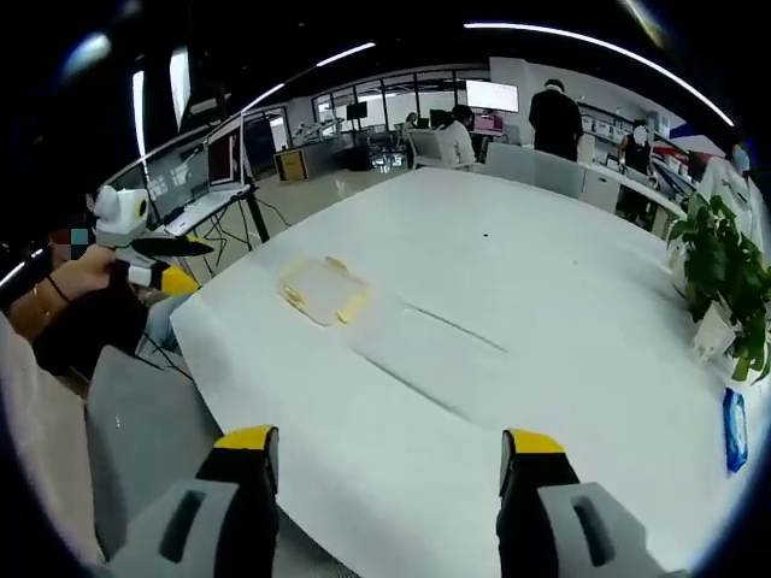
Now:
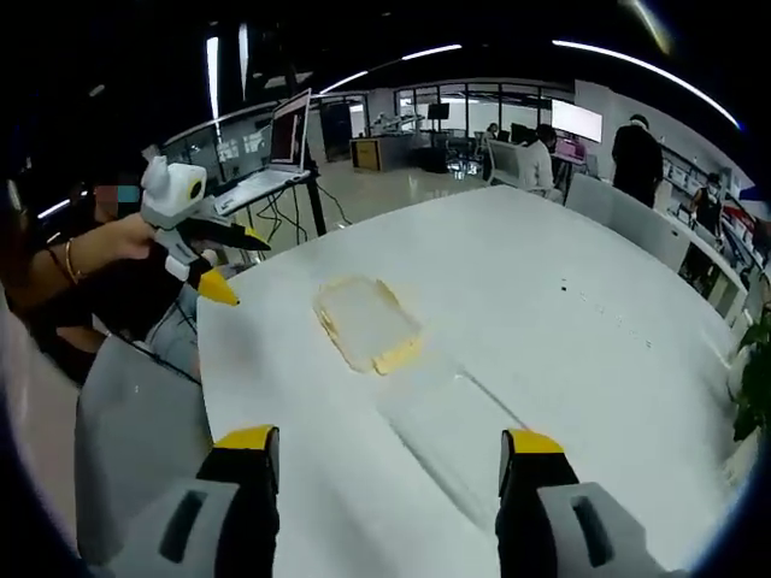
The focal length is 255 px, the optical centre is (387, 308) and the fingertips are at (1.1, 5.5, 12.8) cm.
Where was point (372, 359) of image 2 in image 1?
[336, 313]
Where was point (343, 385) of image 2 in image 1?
[315, 339]
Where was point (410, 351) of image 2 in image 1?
[364, 301]
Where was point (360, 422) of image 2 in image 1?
[337, 360]
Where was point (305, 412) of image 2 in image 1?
[288, 367]
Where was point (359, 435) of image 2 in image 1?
[338, 370]
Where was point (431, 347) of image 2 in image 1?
[380, 295]
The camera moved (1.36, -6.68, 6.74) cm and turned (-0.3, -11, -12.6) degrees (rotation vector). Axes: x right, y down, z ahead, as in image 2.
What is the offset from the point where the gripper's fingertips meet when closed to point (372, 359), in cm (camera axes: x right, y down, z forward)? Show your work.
Same point in image 1: (336, 313)
Lens distortion: small
With the camera's turn undone = (336, 313) rotated by (0.3, 11, 12.6) degrees = (386, 306)
Shift in y = 306 − 359 = -53 px
Pixels from centre = 306 − 308 = -2 px
Depth = (focal length × move down − pixels from centre × move ahead) ÷ shift = (255 × (-6.68) − (-2) × 6.74) ÷ (-53) = (-1703.4 − (-13.48)) ÷ (-53) = -1689.92 ÷ (-53) = 31.9 cm
Right of the camera = (x − centre x) × depth ÷ focal length = (372 − 387) × 31.9 ÷ 255 = -1.9 cm
Down from the camera = (y − centre y) × depth ÷ focal length = (359 − 308) × 31.9 ÷ 255 = 6.4 cm
From the fingertips = (right, down, depth) − fingertips = (-1.9, 6.4, 31.9) − (1.1, 5.5, 12.8) = (-3.0, 0.9, 19.1) cm
Between the fingers? no
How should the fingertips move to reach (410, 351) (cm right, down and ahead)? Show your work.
Same point in image 1: (364, 301)
Lens distortion: small
With the camera's turn undone = (364, 301) rotated by (0.3, 11, 12.6) degrees = (415, 300)
Shift in y = 300 − 351 = -51 px
Pixels from centre = 300 − 308 = -8 px
Depth = (focal length × move down − pixels from centre × move ahead) ÷ shift = (255 × (-6.68) − (-8) × 6.74) ÷ (-51) = (-1703.4 − (-53.92)) ÷ (-51) = -1649.48 ÷ (-51) = 32.3 cm
Right of the camera ≈ 3.0 cm
Down from the camera ≈ 5.6 cm
From the fingertips = (right, down, depth) − fingertips = (3.0, 5.6, 32.3) − (1.1, 5.5, 12.8) = (1.9, 0.1, 19.5) cm
Between the fingers? no
